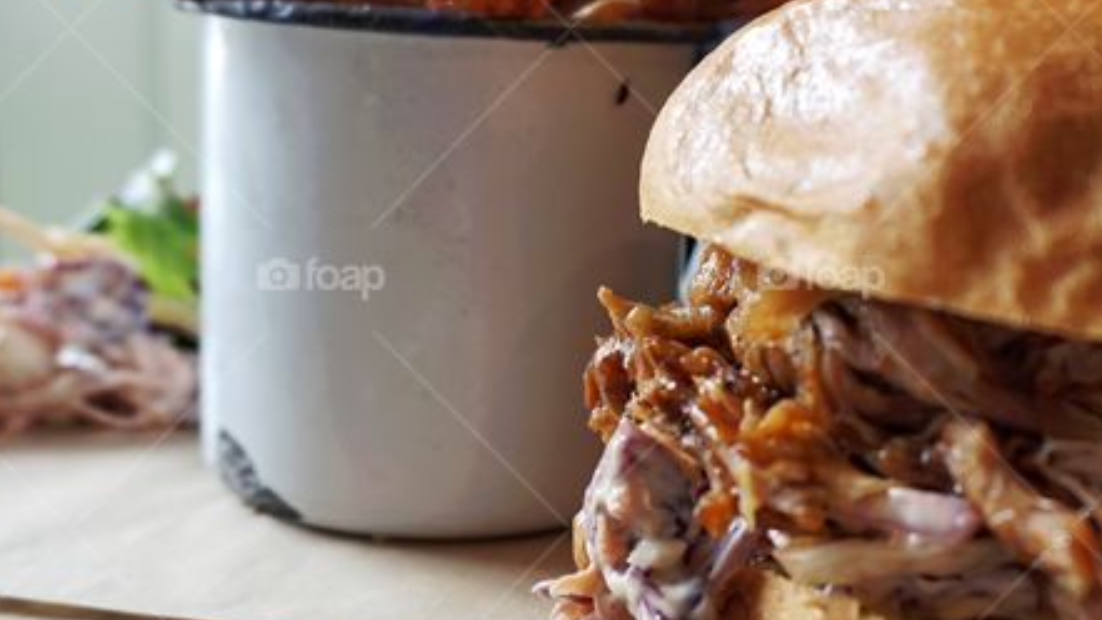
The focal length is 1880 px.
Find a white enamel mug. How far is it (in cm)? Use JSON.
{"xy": [418, 258], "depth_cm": 28.6}
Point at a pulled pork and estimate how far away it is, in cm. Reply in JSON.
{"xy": [1058, 481], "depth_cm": 20.6}
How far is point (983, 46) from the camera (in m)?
0.204
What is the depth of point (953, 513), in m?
0.204
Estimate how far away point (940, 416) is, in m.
0.214
